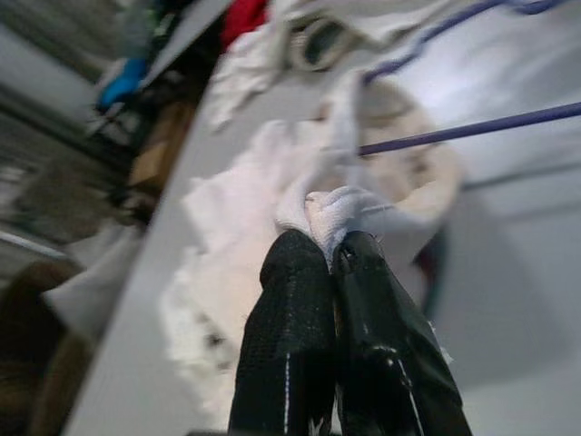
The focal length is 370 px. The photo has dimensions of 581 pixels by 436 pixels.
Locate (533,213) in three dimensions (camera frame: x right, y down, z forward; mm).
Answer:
(149, -4, 228)

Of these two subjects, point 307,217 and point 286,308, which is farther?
point 307,217

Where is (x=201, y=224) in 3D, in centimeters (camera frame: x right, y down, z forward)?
(-13.0, 0.6, 51.5)

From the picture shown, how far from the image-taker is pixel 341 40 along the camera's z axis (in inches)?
18.52

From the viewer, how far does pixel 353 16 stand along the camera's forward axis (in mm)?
434

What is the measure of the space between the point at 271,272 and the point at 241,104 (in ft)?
2.00

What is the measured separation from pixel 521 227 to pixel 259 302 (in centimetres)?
21.8

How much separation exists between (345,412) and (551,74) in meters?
0.30

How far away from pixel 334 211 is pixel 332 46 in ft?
1.48

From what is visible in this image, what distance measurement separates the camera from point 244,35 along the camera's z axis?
0.75m

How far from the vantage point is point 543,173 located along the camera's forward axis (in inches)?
9.30

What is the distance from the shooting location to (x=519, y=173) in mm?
246

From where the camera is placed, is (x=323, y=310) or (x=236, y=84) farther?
(x=236, y=84)

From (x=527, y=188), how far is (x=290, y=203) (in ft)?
0.68

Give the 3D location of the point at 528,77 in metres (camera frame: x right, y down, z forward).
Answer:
(0.177, -0.108, 0.276)

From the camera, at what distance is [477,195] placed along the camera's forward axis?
10.14 inches

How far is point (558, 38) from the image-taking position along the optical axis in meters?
0.27

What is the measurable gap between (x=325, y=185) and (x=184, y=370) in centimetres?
33.9

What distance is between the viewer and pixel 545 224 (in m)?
0.22

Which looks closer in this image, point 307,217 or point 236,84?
point 307,217

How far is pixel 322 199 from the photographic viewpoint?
0.10 m

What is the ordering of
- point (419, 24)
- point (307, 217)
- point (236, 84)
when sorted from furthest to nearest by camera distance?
point (236, 84) → point (419, 24) → point (307, 217)

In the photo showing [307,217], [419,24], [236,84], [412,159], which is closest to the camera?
[307,217]
